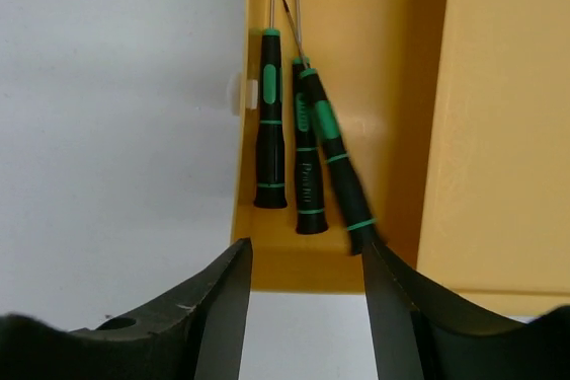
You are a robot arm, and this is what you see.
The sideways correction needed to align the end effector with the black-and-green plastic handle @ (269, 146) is two centimetres to the left.
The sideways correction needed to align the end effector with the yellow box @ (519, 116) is ten centimetres to the right.
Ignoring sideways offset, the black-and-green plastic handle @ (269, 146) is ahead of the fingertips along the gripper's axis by eight centimetres.
